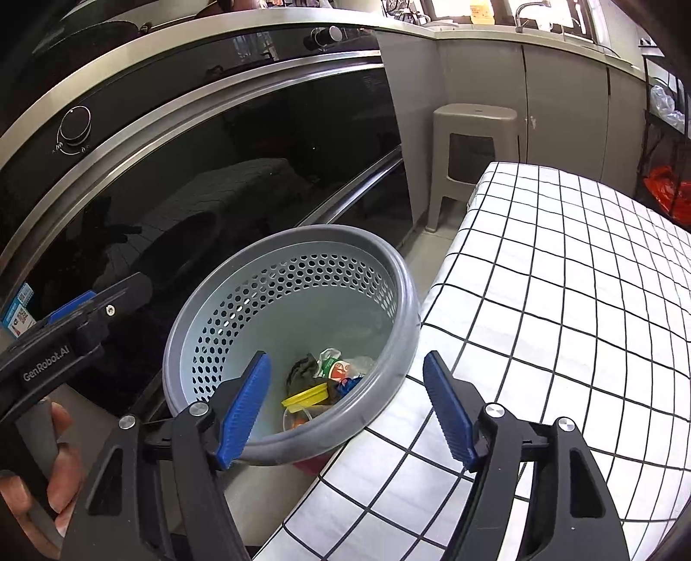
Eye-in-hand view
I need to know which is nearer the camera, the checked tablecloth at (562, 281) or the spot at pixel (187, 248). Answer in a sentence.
Looking at the checked tablecloth at (562, 281) and the spot at pixel (187, 248), the camera sits closer to the checked tablecloth at (562, 281).

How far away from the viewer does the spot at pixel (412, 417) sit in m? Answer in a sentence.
Relative to the camera, the spot at pixel (412, 417) sits at a depth of 0.162 m.

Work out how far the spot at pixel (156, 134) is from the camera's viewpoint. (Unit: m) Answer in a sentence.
The depth of the spot at pixel (156, 134) is 0.221 m.

